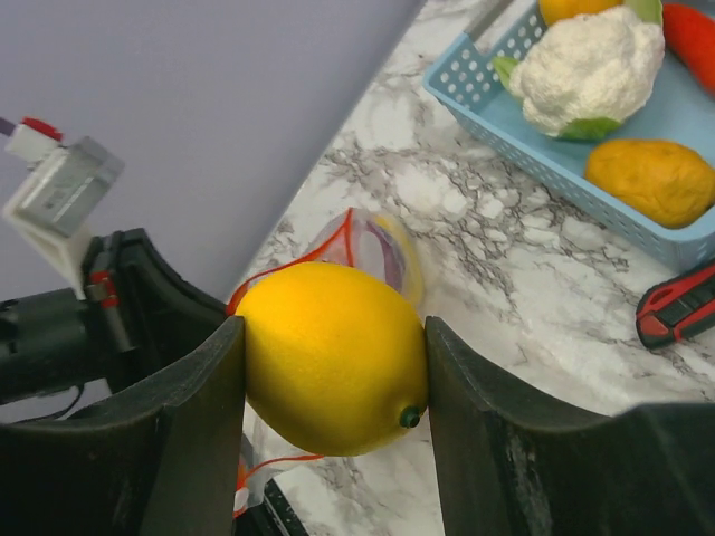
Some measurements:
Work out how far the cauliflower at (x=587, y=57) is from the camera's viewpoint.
~33.3 centimetres.
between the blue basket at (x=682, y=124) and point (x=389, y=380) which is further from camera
The blue basket at (x=682, y=124).
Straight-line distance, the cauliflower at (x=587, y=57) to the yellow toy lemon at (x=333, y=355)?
~33.7 centimetres.
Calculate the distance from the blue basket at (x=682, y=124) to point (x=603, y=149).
~8.3 centimetres.
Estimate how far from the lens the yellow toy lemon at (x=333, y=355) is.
~11.8 centimetres.
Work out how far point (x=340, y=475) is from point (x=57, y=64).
~51.7 centimetres.
